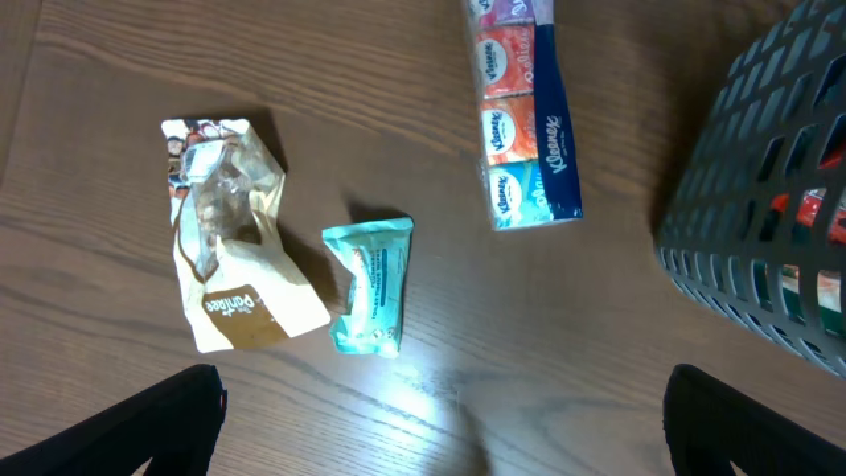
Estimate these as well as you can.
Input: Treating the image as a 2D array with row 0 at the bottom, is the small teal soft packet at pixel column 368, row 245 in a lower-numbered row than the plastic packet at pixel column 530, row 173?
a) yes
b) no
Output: a) yes
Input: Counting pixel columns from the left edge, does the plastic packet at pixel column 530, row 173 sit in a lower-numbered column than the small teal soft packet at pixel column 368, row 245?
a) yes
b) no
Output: b) no
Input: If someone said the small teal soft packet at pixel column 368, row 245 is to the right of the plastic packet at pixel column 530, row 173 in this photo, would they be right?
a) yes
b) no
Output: b) no
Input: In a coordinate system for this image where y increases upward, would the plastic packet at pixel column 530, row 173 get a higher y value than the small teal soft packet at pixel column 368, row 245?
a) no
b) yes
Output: b) yes
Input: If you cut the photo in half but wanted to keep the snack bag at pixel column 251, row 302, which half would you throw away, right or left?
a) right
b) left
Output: a) right
